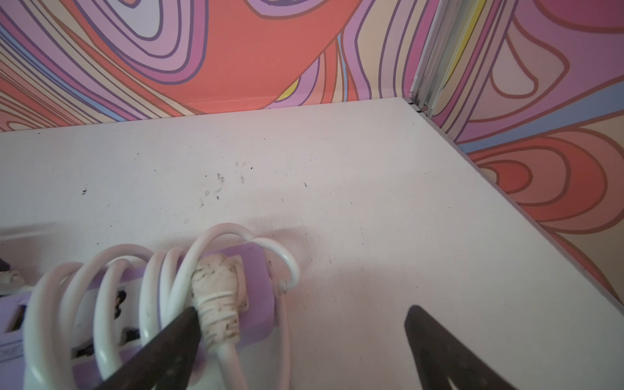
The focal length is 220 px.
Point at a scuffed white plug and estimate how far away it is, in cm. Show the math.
Location: (217, 279)
Endpoints: (194, 306), (247, 298)
Apparent size = √((247 - 194)² + (306 - 298)²) = 54 px
Real size ≈ 2.3 cm
Depth = focal length · real size / apparent size = 220 · 2.3 / 54 = 9.4 cm
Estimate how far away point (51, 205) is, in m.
0.235
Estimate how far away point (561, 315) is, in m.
0.154
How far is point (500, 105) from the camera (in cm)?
27.6
